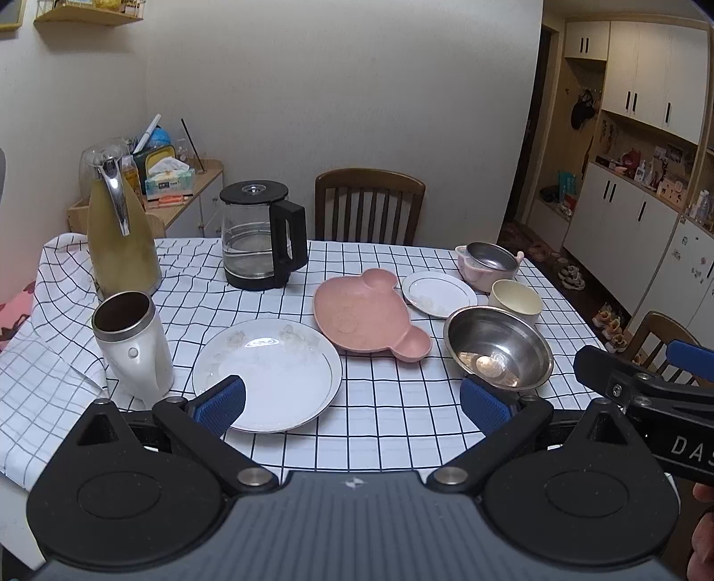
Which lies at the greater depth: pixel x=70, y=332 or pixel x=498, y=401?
pixel x=70, y=332
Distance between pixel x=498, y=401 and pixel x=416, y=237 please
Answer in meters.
1.495
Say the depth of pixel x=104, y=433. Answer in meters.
0.072
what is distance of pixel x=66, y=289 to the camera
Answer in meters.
0.518
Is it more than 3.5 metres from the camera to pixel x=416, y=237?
No
